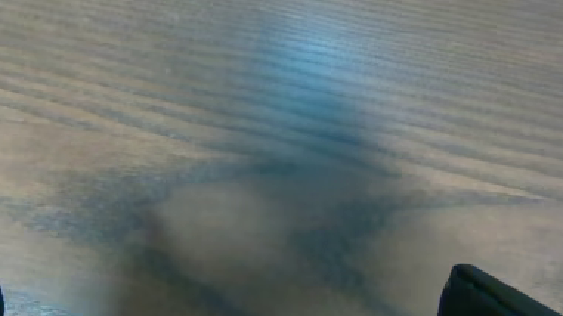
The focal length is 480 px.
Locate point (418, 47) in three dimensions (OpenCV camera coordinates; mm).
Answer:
(68, -55, 246)

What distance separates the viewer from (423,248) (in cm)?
21.1

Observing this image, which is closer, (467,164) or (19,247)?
(19,247)

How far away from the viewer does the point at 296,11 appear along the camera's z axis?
24.1 centimetres

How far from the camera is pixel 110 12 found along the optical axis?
0.220 meters

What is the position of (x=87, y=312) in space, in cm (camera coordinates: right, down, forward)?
(-7.3, 5.8, 17.6)

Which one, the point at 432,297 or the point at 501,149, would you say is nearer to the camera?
the point at 432,297

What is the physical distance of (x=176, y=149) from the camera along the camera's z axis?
204 millimetres

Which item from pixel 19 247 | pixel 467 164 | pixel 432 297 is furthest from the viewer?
pixel 467 164

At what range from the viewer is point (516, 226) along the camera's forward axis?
0.222 m

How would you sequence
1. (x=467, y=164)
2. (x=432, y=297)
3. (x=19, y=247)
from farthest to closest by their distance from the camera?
(x=467, y=164)
(x=432, y=297)
(x=19, y=247)

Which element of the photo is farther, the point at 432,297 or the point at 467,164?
the point at 467,164

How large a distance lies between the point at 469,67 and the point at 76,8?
19.6 centimetres

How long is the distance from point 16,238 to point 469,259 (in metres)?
0.183

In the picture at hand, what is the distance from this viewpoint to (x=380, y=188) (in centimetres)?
21.6

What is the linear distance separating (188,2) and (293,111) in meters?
0.077

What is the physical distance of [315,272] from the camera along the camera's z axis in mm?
199

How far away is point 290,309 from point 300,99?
91 millimetres

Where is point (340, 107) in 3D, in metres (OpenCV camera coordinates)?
(0.027, -0.024, 0.227)

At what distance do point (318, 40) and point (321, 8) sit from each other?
20 mm

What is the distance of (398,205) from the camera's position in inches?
8.47

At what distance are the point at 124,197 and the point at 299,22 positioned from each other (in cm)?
12.0

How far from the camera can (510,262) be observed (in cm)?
21.6
